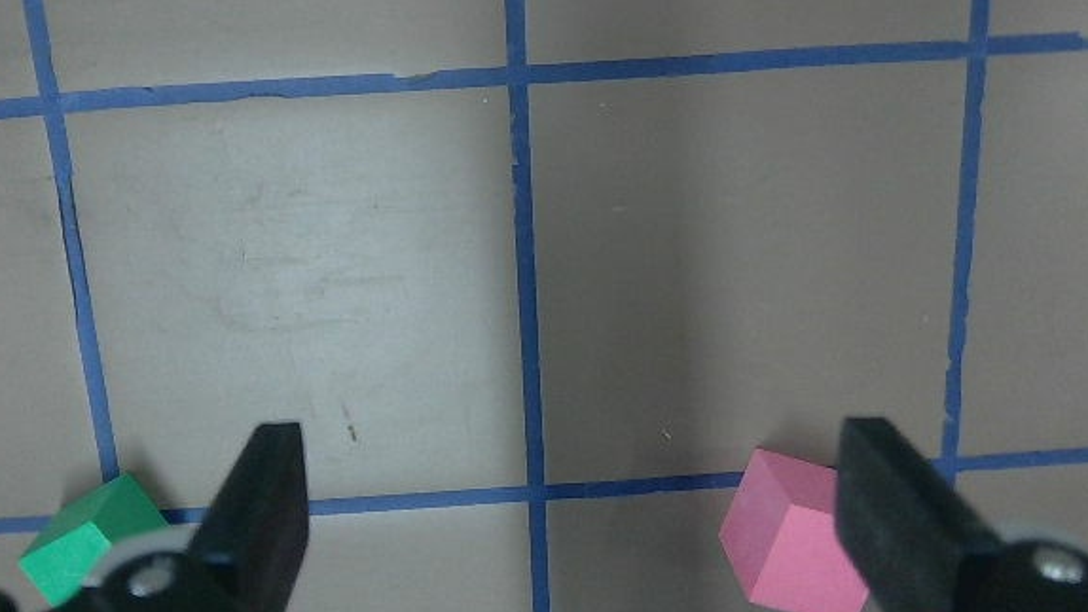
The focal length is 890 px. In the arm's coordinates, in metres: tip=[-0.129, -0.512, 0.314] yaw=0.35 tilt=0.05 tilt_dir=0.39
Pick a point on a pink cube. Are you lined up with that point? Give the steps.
Pink cube: at (791, 565)
Where the gripper would land: (513, 173)
Gap right in the image ~ 0.139 m
Gap up in the image ~ -0.200 m
Image right, in the arm's axes = (cos(yaw), sin(yaw)) = (cos(0.35), sin(0.35)) = (0.939, 0.343)
Image up, in the arm's axes = (-sin(yaw), cos(yaw)) = (-0.343, 0.939)
Move = gap right * image right + gap up * image up = 0.139 * (0.939, 0.343) + (-0.200) * (-0.343, 0.939) = (0.199, -0.140) m
New position = tip + move = (-0.129, -0.512) + (0.199, -0.140) = (0.070, -0.652) m
Distance to move = sqrt(0.199**2 + (-0.140)**2) = 0.243 m
Lined up (within 0.02 m)? 0.243 >= 0.02, so no
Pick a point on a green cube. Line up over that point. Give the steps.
Green cube: at (114, 512)
Where the gripper would land: (513, 173)
Gap right in the image ~ -0.217 m
Gap up in the image ~ -0.176 m
Image right, in the arm's axes = (cos(yaw), sin(yaw)) = (cos(0.35), sin(0.35)) = (0.939, 0.343)
Image up, in the arm's axes = (-sin(yaw), cos(yaw)) = (-0.343, 0.939)
Move = gap right * image right + gap up * image up = -0.217 * (0.939, 0.343) + (-0.176) * (-0.343, 0.939) = (-0.143, -0.240) m
New position = tip + move = (-0.129, -0.512) + (-0.143, -0.240) = (-0.272, -0.752) m
Distance to move = sqrt((-0.143)**2 + (-0.240)**2) = 0.279 m
Lined up before the move (within 0.02 m)? 0.279 >= 0.02, so no
